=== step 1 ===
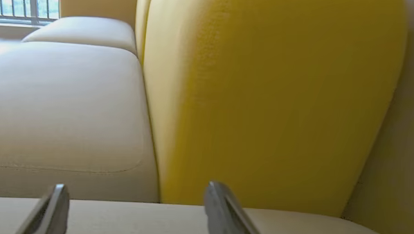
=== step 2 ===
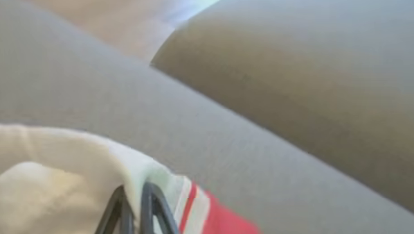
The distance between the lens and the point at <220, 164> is 295 mm.
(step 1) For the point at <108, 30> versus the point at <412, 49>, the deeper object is the point at <108, 30>.
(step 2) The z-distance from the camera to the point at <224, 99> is 540 mm.
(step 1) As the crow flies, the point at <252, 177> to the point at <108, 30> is 1682 mm.
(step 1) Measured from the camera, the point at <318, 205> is 600 mm away.
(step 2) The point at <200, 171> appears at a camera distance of 279 mm.
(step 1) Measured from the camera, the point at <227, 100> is 531 mm away.
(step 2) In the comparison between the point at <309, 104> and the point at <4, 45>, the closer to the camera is the point at <4, 45>.
